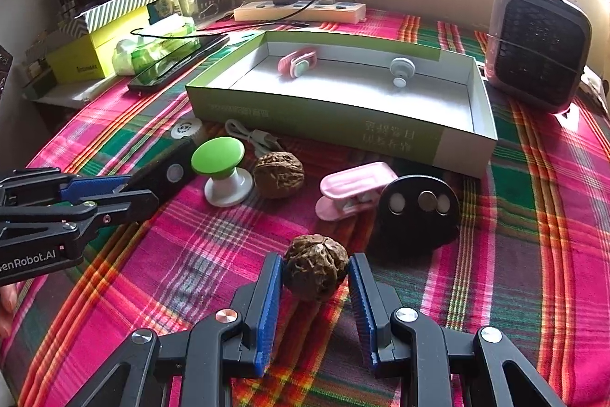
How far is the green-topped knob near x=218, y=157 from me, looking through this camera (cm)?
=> Around 16.0 cm.
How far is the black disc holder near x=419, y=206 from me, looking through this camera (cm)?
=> Around 14.4 cm.
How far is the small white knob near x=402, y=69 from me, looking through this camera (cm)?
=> Around 25.3 cm.
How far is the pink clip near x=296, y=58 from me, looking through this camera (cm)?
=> Around 28.4 cm.
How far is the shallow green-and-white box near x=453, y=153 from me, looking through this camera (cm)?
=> Around 17.1 cm.
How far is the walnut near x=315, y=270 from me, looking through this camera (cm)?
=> Around 10.9 cm.
